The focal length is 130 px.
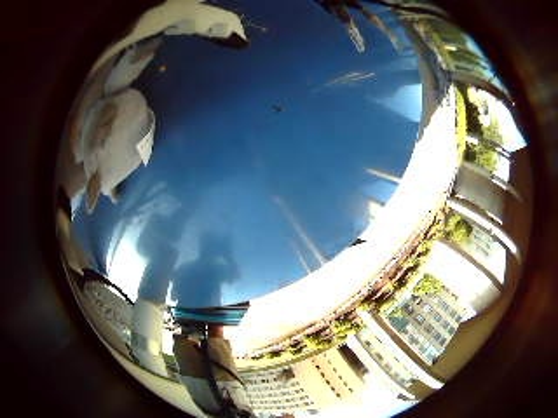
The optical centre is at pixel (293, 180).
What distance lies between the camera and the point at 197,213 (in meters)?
0.12

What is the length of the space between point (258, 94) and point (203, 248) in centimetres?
17.9

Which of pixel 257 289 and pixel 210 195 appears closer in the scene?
pixel 210 195

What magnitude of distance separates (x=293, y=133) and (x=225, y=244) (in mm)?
150

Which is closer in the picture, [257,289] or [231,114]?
[231,114]

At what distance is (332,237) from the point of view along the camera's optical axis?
213mm

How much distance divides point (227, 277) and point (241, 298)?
77 millimetres

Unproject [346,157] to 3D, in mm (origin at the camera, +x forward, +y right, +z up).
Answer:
(166, 73, 45)

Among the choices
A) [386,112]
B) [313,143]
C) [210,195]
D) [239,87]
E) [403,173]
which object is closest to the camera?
[239,87]

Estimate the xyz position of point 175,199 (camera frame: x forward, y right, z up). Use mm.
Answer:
(103, -117, -8)

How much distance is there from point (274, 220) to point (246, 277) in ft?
0.36

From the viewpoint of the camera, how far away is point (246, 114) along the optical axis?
0.347 ft

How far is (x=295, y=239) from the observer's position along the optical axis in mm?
181

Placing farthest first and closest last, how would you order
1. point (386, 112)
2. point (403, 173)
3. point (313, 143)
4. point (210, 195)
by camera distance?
point (403, 173) → point (386, 112) → point (313, 143) → point (210, 195)

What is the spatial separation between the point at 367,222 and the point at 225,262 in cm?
26.1

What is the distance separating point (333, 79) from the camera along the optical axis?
121 millimetres

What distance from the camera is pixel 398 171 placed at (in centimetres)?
23.5

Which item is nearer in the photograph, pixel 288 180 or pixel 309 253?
pixel 288 180

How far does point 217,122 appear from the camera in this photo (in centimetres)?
9.9

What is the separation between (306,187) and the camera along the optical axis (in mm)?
157

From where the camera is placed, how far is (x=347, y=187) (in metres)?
0.18

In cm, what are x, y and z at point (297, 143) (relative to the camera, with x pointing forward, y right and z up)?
(13.4, 0.5, 5.1)

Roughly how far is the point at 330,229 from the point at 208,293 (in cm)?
23.5
